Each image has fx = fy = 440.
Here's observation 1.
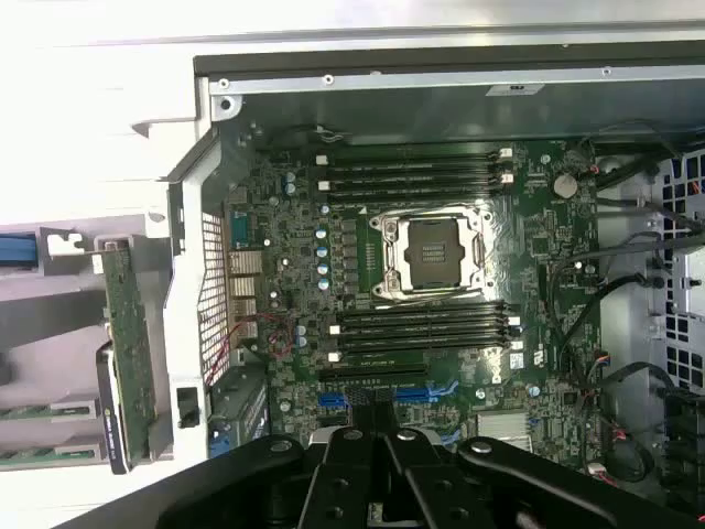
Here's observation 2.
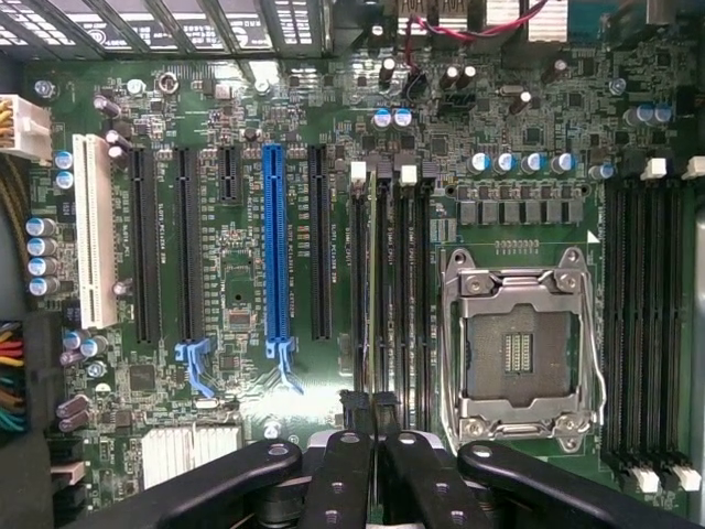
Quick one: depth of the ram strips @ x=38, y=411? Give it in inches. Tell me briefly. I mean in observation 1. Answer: Looking through the camera, the ram strips @ x=38, y=411 is about 14.1 in away.
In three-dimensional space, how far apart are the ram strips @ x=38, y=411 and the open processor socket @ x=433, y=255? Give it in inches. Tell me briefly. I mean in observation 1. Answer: Going straight from the ram strips @ x=38, y=411 to the open processor socket @ x=433, y=255 covers 14.0 in.
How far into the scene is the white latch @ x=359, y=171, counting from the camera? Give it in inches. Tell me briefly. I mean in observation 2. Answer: The white latch @ x=359, y=171 has a depth from the camera of 7.4 in.
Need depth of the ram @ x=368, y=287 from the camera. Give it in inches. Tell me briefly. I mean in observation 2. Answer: The depth of the ram @ x=368, y=287 is 8.1 in.
